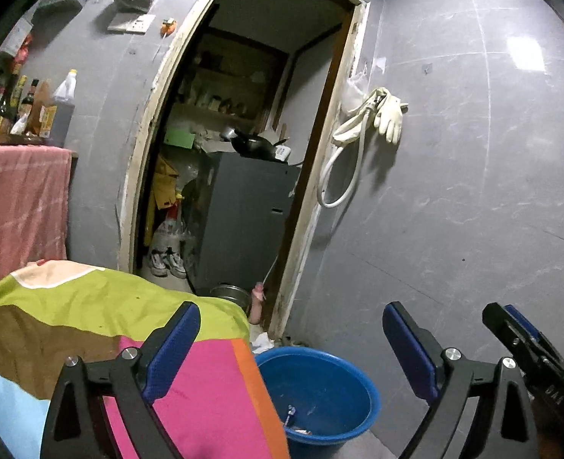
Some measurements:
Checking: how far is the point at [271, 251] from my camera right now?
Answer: 139cm
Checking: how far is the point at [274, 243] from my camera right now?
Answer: 138cm
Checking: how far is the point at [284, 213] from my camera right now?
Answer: 137cm
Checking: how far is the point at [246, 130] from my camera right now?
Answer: 199cm
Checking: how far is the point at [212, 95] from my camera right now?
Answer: 177cm
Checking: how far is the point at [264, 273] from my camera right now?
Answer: 139cm
